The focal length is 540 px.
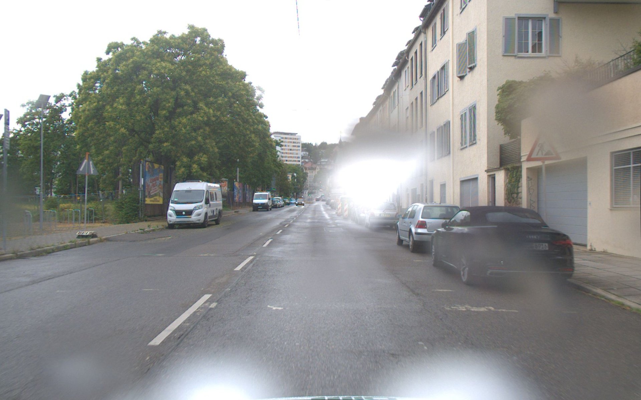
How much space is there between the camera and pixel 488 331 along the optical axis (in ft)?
20.8

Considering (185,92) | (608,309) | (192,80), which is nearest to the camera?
(608,309)

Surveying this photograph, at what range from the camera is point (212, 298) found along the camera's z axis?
828 centimetres

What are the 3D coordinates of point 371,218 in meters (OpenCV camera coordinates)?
(2.39, 1.10, 28.47)

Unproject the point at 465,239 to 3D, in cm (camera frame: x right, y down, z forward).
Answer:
(242, 70, 931)

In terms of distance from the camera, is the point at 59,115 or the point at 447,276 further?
the point at 59,115

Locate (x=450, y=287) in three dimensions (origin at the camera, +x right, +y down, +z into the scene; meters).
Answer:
(2.18, 1.51, 9.43)

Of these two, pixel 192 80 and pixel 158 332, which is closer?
pixel 158 332

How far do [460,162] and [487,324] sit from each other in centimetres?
2263

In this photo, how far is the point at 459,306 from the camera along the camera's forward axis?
25.9 ft

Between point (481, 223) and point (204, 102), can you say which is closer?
point (481, 223)

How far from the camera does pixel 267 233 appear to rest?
22826mm

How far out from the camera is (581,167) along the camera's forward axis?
16.3 meters

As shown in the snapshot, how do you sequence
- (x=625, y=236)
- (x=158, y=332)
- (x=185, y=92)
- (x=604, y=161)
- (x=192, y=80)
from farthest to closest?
1. (x=192, y=80)
2. (x=185, y=92)
3. (x=604, y=161)
4. (x=625, y=236)
5. (x=158, y=332)

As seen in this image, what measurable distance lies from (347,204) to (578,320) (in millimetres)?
36704

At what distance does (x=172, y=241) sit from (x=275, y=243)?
414cm

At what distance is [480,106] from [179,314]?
20.7 m

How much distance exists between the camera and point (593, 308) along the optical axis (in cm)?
790

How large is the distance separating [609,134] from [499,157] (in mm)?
9876

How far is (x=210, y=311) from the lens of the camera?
24.0 feet

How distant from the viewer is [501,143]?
23796 millimetres

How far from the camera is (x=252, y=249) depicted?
1589 centimetres

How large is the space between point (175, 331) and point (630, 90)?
473 inches
